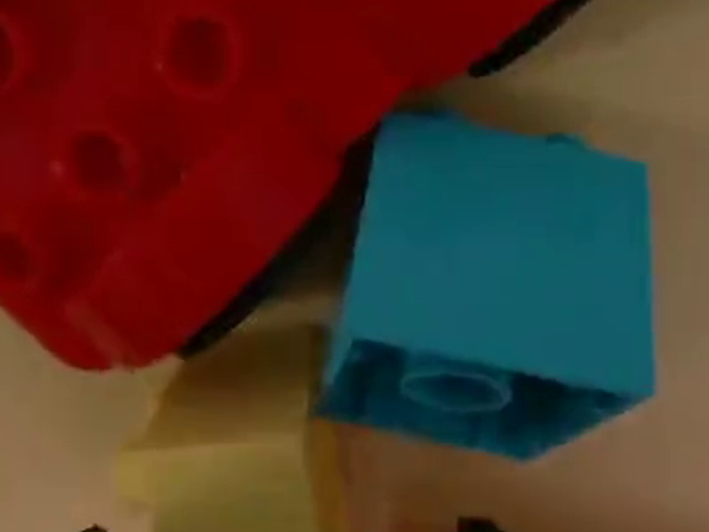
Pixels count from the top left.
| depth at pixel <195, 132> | 7.1 cm |
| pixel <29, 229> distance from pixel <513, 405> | 6.3 cm |
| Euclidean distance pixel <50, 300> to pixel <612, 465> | 8.8 cm |
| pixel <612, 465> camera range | 11.1 cm |
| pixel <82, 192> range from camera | 7.2 cm |
